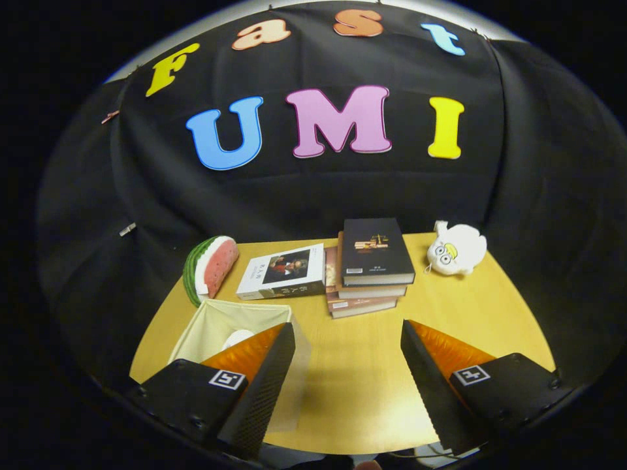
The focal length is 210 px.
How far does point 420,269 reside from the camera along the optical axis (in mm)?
576

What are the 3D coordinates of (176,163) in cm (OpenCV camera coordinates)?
(-60.3, -34.9, 73.0)

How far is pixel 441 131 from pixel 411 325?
835mm

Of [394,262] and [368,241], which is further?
[368,241]

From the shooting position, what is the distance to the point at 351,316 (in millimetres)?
476

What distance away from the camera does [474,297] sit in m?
0.424

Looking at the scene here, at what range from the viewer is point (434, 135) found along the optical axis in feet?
2.078

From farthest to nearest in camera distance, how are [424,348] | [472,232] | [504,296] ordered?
[472,232] > [504,296] > [424,348]

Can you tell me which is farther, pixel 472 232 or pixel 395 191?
pixel 395 191

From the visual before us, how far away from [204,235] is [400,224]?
2.913 feet

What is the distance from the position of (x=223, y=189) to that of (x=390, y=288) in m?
0.736

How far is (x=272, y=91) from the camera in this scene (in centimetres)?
58.3

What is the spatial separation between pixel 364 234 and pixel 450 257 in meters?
0.258

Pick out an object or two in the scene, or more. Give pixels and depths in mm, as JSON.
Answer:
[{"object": "watermelon-slice toy", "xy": [210, 267], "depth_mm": 592}, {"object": "yellow table", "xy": [368, 365], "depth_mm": 346}, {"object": "white plush toy", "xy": [456, 249], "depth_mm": 494}, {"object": "fabric storage box", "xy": [205, 326], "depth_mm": 358}, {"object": "lone book", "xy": [282, 272], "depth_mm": 578}]

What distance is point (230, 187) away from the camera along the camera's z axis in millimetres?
794

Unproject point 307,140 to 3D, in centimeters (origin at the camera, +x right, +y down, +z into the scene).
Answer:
(-3.3, -37.7, 68.5)

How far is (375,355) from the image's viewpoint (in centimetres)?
36.6

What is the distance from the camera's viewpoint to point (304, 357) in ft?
1.162
